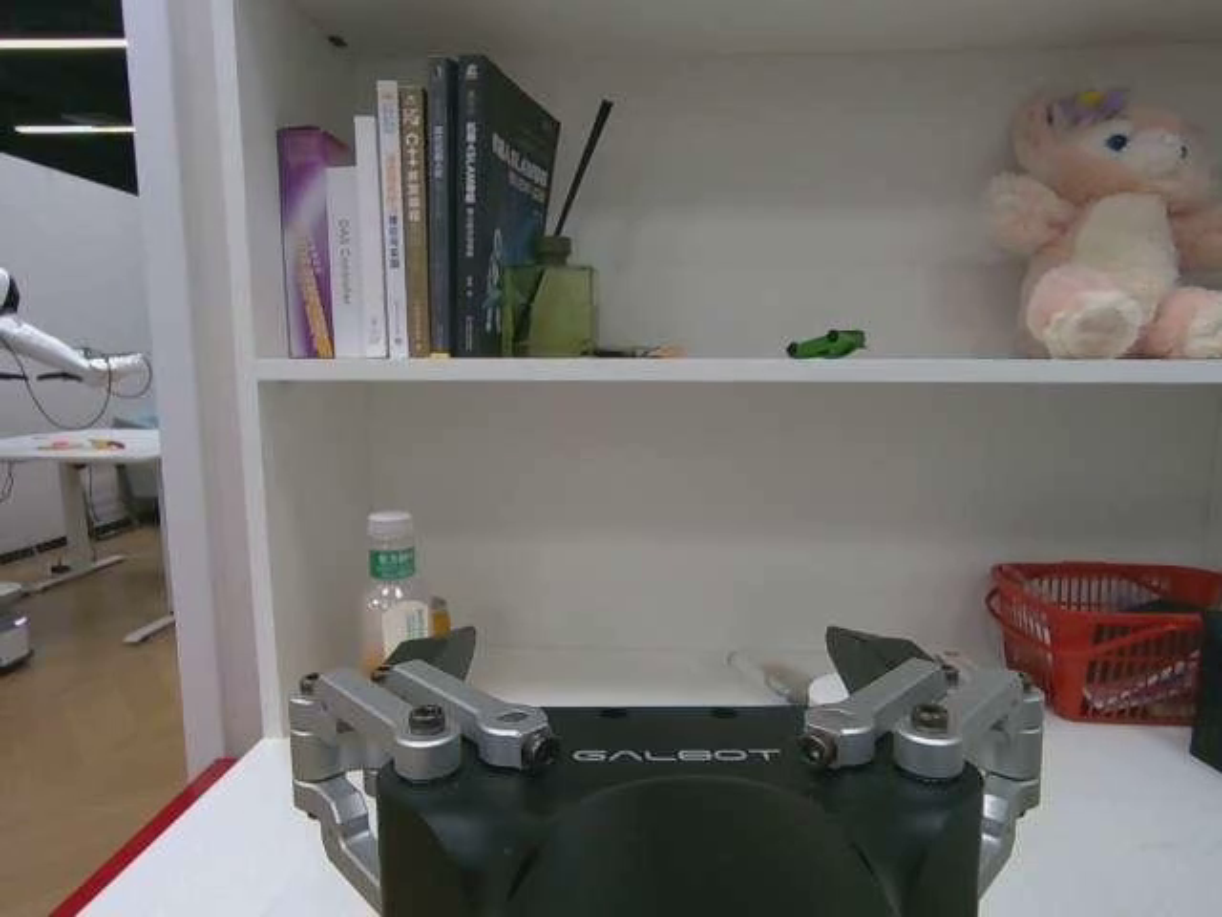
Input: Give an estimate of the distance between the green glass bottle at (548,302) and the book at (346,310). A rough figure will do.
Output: 19 cm
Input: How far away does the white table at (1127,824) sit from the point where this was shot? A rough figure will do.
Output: 57 cm
